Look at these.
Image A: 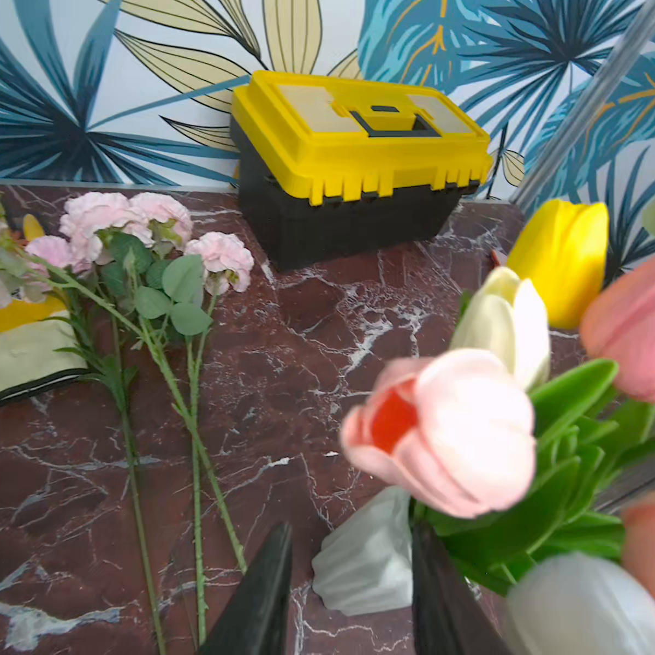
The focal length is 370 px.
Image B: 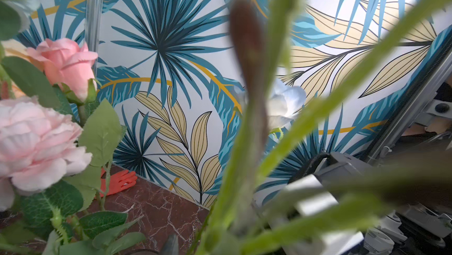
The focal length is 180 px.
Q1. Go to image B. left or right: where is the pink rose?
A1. left

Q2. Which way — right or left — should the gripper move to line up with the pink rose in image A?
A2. right

